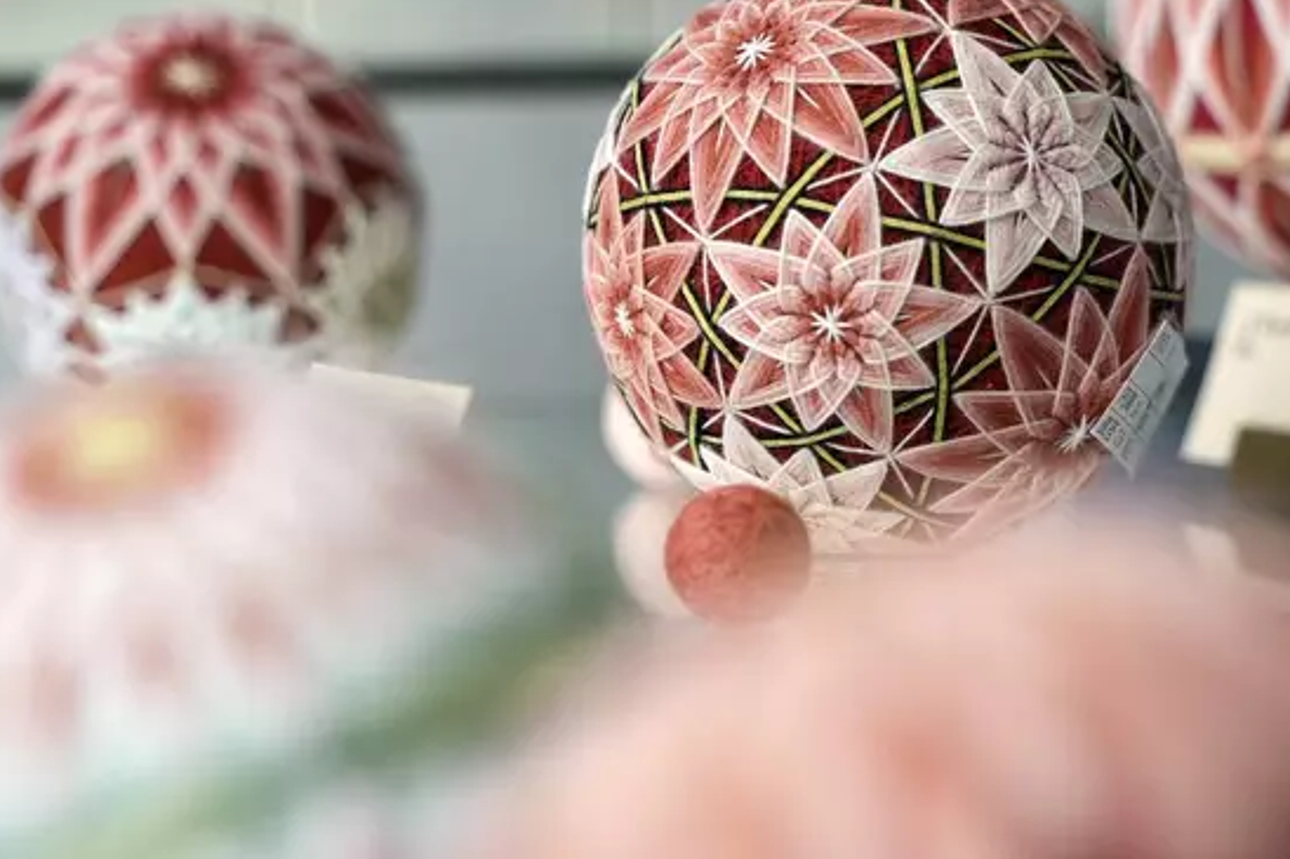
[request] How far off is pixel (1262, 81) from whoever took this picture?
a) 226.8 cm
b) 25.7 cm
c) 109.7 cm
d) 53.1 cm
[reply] d
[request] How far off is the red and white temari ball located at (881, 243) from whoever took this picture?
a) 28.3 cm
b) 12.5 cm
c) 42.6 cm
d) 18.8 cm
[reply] c
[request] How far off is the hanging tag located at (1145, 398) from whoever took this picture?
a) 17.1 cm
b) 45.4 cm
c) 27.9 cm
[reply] b
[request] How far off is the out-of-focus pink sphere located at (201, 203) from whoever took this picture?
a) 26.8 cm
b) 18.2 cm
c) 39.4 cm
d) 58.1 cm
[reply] d
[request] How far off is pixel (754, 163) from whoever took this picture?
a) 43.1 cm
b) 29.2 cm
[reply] a
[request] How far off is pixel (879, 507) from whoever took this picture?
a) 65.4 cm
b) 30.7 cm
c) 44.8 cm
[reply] c
